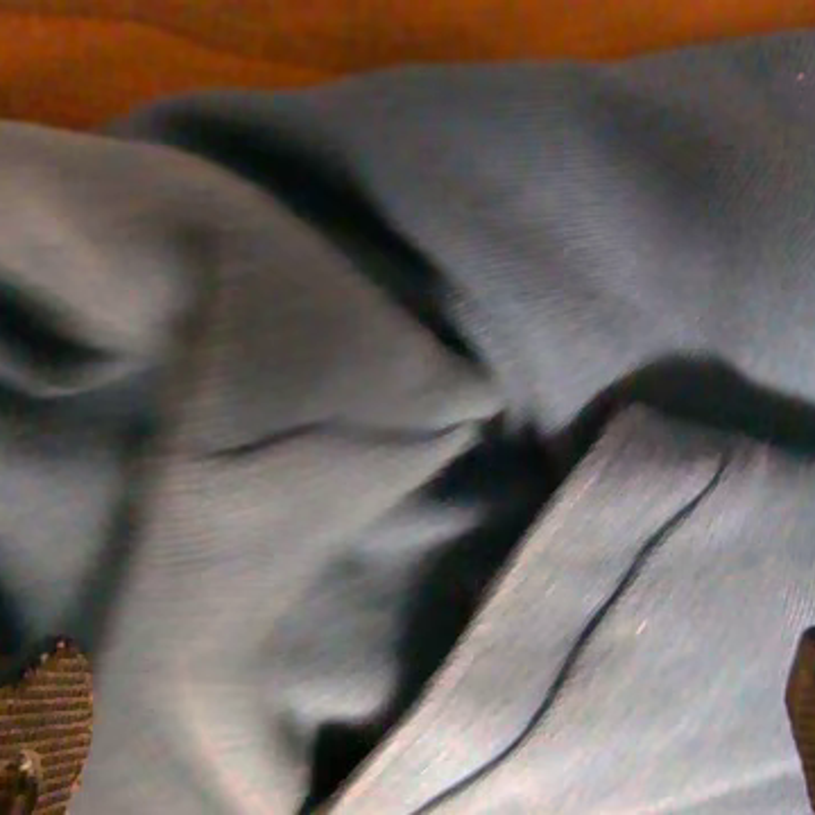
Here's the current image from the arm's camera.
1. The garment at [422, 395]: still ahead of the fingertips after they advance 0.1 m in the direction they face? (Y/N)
N.
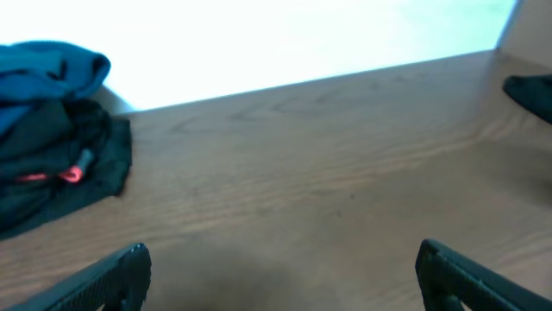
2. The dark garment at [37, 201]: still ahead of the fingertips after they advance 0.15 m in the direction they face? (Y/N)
Y.
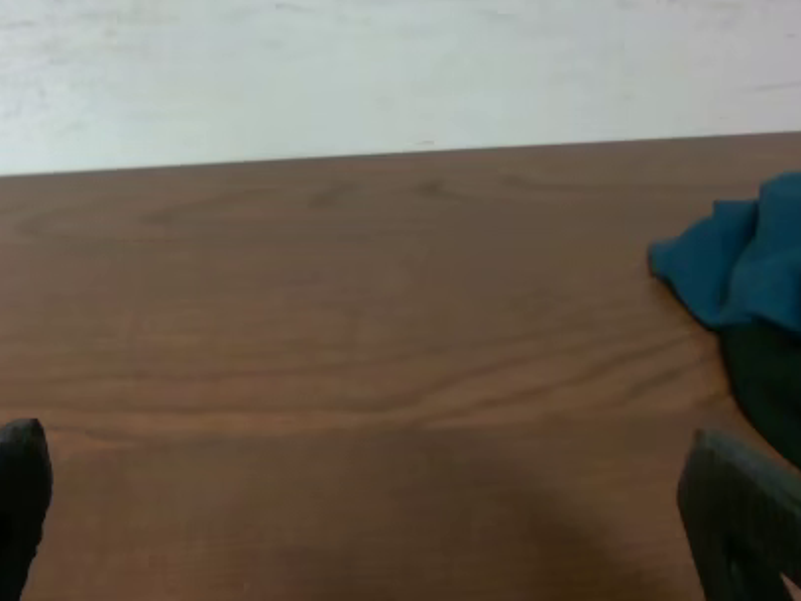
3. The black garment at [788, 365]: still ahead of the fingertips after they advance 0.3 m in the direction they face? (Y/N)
N.
